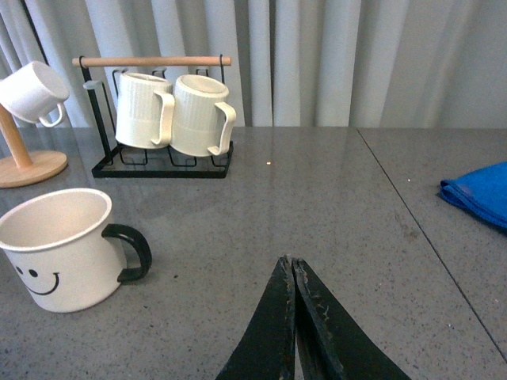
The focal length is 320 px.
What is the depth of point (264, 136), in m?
0.677
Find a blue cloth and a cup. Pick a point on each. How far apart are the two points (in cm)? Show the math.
Blue cloth: at (481, 192), depth ~ 42.2 cm
Cup: at (61, 249), depth ~ 25.1 cm
Difference in the image plane ~ 46.4 cm
Depth difference = 42.2 - 25.1 = 17.1 cm
Distance = sqrt(difference in the image plane**2 + depth difference**2) = sqrt(46.4**2 + 17.1**2) = 49.5 cm
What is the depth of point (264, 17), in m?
0.608
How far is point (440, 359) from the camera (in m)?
0.251
